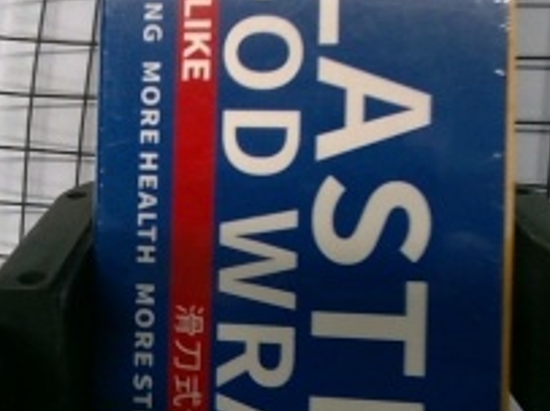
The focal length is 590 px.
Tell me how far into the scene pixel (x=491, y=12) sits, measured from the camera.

Roughly 0.063 meters.

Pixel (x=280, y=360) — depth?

Roughly 0.067 meters.

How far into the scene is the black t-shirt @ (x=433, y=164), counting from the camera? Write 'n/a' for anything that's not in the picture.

n/a

